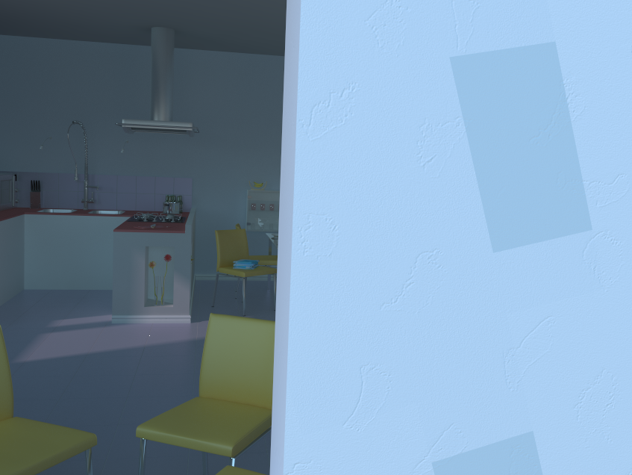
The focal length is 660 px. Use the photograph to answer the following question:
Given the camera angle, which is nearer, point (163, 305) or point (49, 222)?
point (163, 305)

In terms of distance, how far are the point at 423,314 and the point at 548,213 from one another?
0.88 ft

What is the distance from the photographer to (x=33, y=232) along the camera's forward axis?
6494 mm

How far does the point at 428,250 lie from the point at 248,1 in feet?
13.8

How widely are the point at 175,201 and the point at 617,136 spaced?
6.29 meters

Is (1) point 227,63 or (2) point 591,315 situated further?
(1) point 227,63

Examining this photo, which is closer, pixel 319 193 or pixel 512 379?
pixel 319 193

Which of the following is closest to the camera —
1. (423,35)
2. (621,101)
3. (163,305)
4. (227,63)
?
(423,35)

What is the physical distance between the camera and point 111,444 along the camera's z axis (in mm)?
3123

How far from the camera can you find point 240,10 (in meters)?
5.14

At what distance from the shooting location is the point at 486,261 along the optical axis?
1.07 meters

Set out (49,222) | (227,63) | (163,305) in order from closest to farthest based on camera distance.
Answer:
1. (163,305)
2. (49,222)
3. (227,63)

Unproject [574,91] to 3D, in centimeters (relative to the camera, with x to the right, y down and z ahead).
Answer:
(42, -24, 107)

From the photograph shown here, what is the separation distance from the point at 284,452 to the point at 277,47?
20.1 ft

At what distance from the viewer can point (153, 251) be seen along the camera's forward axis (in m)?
5.69

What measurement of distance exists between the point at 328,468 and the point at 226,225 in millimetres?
6405

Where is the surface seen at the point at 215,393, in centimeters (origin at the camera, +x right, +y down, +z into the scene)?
(-41, 63, 271)

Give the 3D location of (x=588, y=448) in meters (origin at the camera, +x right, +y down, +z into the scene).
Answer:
(0.47, 0.37, 1.14)

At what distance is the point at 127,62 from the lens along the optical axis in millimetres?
7016

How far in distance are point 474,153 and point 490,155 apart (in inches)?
1.1

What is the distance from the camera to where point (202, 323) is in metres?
5.44

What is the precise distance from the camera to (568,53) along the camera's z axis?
1057 mm

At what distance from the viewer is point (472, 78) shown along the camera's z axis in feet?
3.40
